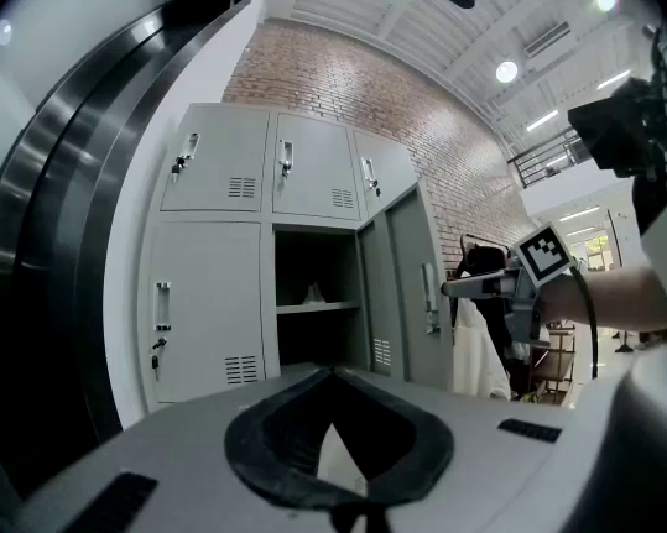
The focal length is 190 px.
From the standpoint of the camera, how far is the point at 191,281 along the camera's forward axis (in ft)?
1.157

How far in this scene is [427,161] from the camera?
5.404 ft

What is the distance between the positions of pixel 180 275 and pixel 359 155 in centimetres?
67.8

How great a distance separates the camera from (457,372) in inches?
34.77

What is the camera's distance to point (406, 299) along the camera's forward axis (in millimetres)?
353

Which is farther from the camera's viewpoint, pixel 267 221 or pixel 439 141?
pixel 439 141

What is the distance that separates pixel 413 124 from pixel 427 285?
2.318 metres

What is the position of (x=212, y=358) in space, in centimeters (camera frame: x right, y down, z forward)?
(-26.3, 19.4, 33.1)

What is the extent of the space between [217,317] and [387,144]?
0.893 meters

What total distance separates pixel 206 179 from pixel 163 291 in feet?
0.980

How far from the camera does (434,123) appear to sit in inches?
80.97

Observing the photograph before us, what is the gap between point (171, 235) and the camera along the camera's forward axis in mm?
354

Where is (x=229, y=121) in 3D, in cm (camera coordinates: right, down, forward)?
(-32.6, -47.2, 47.6)

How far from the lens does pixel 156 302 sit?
1.017ft

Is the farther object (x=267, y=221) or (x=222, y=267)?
(x=267, y=221)

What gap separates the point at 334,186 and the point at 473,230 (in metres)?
1.887

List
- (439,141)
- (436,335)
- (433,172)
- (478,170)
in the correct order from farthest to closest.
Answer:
(478,170) > (439,141) > (433,172) > (436,335)

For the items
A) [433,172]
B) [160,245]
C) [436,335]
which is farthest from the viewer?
[433,172]

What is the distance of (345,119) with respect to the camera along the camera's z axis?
130.2 centimetres

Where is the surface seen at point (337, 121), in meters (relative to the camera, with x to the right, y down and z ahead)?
(0.017, -0.575, 0.649)

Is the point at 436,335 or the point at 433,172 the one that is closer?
the point at 436,335

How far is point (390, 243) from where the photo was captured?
0.390 meters

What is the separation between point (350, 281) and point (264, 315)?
0.869ft
